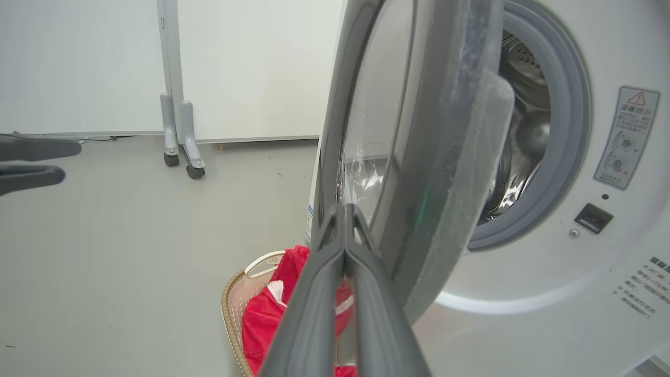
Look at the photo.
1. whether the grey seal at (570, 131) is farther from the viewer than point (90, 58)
No
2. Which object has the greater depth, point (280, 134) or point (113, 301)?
point (280, 134)
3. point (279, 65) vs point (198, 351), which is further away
point (279, 65)
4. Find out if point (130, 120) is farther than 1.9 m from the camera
No
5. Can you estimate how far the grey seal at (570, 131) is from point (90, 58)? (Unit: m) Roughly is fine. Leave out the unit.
1.34
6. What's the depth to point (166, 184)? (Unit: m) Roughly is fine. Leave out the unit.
0.93
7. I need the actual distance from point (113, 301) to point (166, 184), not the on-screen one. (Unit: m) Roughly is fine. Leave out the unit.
0.51
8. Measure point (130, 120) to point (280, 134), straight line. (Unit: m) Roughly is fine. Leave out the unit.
0.62
